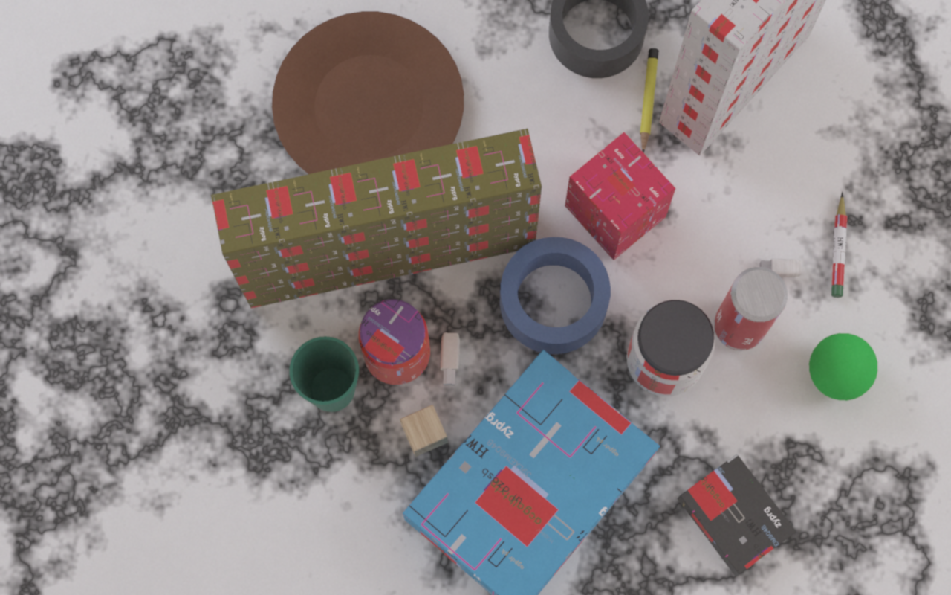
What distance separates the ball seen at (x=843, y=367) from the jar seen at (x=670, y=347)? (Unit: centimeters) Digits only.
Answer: 18
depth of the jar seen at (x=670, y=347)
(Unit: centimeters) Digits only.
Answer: 166
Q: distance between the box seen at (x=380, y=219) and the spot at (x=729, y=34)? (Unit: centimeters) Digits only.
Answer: 35
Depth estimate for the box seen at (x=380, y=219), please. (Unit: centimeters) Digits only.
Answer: 159
